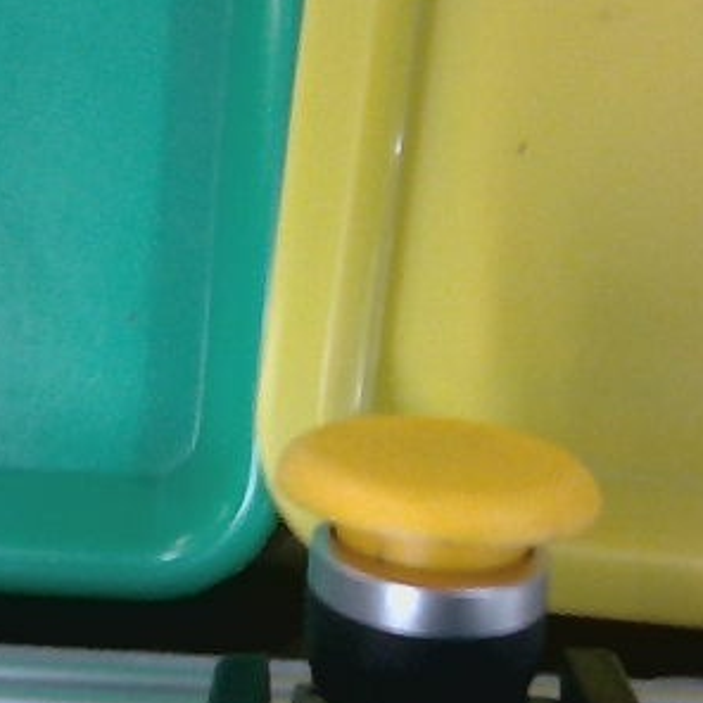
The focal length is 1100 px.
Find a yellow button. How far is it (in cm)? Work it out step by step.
Position in the image: (419, 492)
Opposite edges: (280, 484), (599, 507)
Span in pixels = sqrt((599 - 280)**2 + (507 - 484)**2) = 320 px
Physical span ~ 4.0 cm
Depth = focal length * physical span / span in pixels = 1100 * 4.0 / 320 = 13.8 cm
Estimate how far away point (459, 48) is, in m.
0.241
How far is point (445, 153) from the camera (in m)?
0.243
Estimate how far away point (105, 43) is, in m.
0.239
